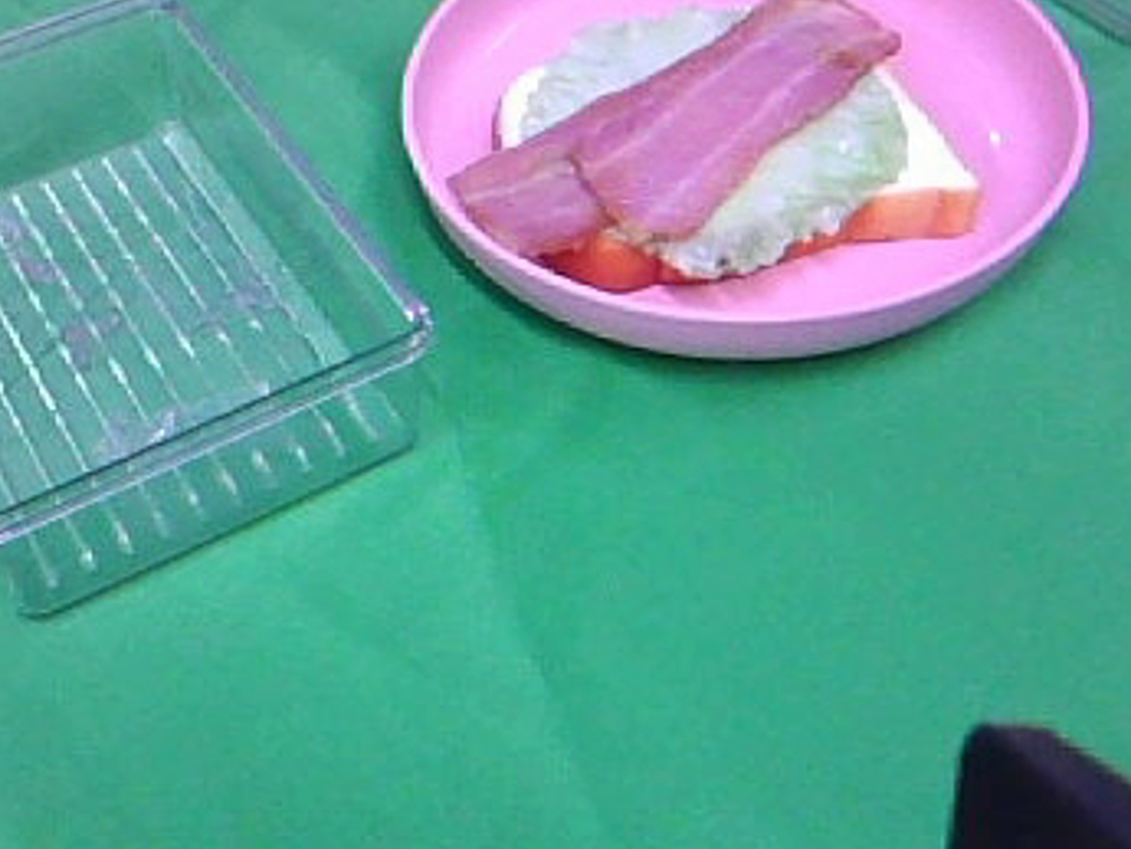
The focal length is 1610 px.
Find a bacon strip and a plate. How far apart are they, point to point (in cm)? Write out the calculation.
Bacon strip: at (644, 165), depth ~ 48.9 cm
Plate: at (985, 60), depth ~ 53.4 cm
Offset in the image plane ~ 12.5 cm
Depth offset = 53.4 - 48.9 = 4.5 cm
Total distance = sqrt(offset in the image plane**2 + depth offset**2) = sqrt(12.5**2 + 4.5**2) = 13.3 cm
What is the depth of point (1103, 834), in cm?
9.9
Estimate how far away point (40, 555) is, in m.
0.421
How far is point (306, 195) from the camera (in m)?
0.475
